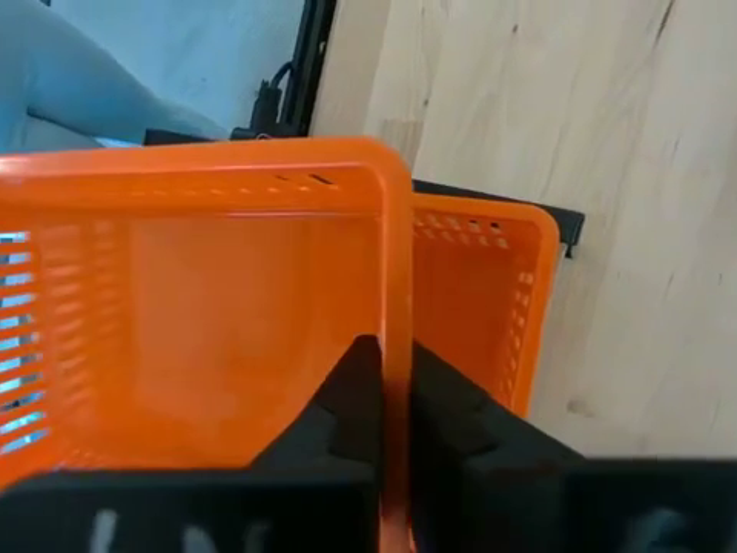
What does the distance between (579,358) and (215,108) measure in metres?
1.264

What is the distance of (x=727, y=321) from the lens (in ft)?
0.970

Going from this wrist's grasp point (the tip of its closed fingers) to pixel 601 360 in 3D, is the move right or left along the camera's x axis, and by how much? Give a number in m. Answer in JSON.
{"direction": "right", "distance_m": 0.140}

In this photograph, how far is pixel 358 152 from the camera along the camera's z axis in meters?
0.086

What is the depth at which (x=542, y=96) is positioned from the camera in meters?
0.334

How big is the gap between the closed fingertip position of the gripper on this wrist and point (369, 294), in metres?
0.087

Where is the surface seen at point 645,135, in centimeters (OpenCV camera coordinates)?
(16.7, -8.5, 31.2)

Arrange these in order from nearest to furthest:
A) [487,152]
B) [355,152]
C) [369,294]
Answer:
[355,152] → [369,294] → [487,152]

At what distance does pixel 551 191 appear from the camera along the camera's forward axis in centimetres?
33.1

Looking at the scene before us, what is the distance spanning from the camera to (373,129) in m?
0.375

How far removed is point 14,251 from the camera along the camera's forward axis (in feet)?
0.596

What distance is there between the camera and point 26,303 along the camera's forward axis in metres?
0.188

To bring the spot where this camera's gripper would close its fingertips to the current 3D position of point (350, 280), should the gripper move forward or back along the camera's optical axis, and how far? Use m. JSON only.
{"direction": "forward", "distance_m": 0.087}

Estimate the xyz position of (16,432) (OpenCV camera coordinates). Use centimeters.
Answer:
(-13.8, 6.1, 18.6)

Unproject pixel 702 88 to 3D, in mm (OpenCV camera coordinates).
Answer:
(194, -109, 301)

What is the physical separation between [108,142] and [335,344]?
63.4 cm

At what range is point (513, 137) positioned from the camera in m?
0.340

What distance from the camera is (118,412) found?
21.4 cm

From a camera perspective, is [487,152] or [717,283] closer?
[717,283]

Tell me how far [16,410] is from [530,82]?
0.339 metres

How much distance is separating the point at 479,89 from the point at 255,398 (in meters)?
0.258

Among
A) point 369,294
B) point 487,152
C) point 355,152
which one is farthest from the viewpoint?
point 487,152

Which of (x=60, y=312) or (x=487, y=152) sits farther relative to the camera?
(x=487, y=152)

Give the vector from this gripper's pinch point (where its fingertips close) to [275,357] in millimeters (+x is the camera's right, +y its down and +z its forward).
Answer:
(-42, 15, 97)

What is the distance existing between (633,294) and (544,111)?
0.422ft

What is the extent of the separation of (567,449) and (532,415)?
28.8 centimetres

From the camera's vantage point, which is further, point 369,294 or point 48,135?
point 48,135
